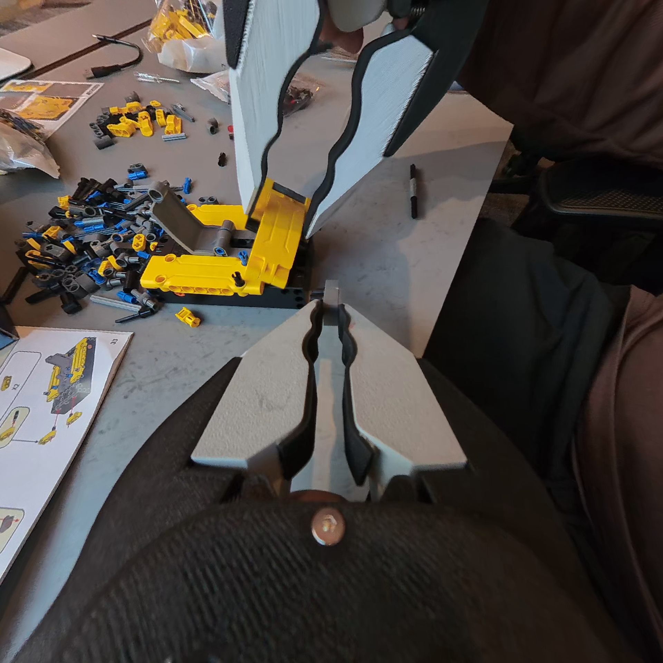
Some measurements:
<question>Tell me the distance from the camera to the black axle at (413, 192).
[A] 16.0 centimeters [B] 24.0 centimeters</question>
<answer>[B] 24.0 centimeters</answer>
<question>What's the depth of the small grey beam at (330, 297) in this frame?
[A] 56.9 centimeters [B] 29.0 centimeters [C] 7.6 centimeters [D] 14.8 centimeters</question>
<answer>[D] 14.8 centimeters</answer>
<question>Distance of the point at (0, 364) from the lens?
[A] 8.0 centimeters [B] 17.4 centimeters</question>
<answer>[B] 17.4 centimeters</answer>
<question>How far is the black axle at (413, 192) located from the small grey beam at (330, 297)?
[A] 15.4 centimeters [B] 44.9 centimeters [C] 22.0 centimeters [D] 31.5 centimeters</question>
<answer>[A] 15.4 centimeters</answer>
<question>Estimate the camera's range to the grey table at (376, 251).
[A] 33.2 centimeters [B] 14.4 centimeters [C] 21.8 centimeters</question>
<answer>[C] 21.8 centimeters</answer>
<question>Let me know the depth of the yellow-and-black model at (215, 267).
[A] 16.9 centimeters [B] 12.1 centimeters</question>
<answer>[A] 16.9 centimeters</answer>
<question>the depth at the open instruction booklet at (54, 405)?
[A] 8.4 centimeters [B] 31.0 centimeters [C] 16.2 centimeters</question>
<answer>[C] 16.2 centimeters</answer>
